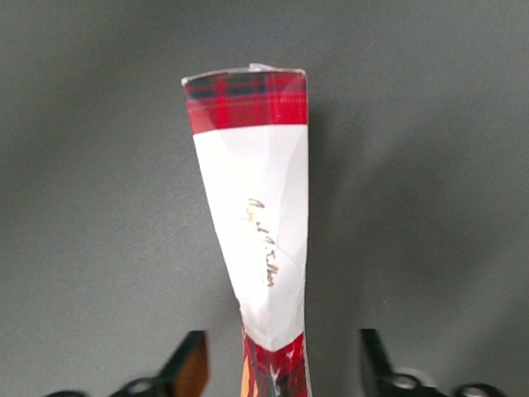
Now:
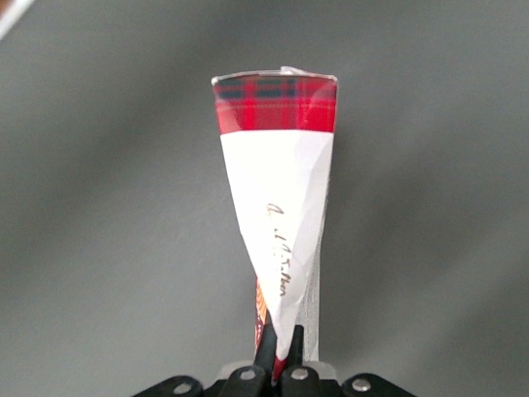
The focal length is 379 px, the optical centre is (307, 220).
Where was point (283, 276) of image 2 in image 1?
moved
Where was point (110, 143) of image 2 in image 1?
[12, 168]
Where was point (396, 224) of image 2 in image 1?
[405, 258]
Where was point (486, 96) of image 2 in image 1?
[519, 81]
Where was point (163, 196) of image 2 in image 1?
[90, 236]
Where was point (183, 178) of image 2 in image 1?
[116, 210]
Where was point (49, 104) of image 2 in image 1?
out of view
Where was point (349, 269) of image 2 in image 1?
[344, 320]
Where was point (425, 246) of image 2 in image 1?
[444, 284]
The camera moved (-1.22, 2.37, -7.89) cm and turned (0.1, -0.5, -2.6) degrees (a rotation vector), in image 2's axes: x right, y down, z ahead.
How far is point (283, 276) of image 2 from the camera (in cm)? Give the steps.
Match in image 1: it moved, so can't triangulate
Depth by eye ≈ 13.0 cm
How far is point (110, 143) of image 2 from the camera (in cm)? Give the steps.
Match in image 1: (12, 168)
Lens distortion: small
Corrected for the turn = (12, 168) rotated by (-0.1, 0.5, 2.6) degrees = (20, 156)
Shift in x = 20 - 110 = -90 px
Pixels from centre = 20 - 307 = -287 px
Depth = (focal length × move right - pixels from centre × move ahead) / shift = (379 × (-1.22) - (-287) × (-7.89)) / (-90) = (-462.38 - 2264.43) / (-90) = -2726.81 / (-90) = 30.3 cm
